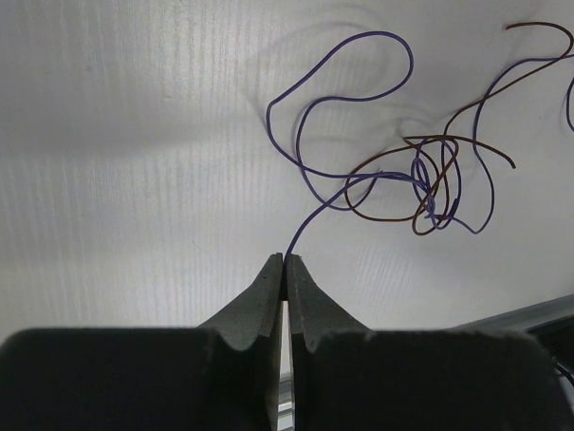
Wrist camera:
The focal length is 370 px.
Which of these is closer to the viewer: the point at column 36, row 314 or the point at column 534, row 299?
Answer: point at column 36, row 314
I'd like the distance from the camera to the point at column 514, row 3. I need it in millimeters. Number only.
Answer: 225
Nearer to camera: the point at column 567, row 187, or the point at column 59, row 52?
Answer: point at column 59, row 52
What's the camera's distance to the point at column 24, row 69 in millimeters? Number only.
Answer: 148
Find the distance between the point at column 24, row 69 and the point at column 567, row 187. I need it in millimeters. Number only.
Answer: 420
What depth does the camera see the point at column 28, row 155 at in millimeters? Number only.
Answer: 163
